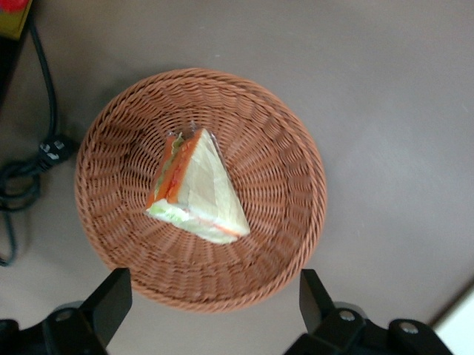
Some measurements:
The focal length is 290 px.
left/right shift for the sandwich @ (193,196):
Left by 1 inch
the round reddish-brown basket @ (183,271) depth from viewpoint:
15 inches
the sandwich @ (193,196) ahead of fingertips along the gripper's pointing direction:
4 inches
required lateral move for the round reddish-brown basket @ (183,271):
Left
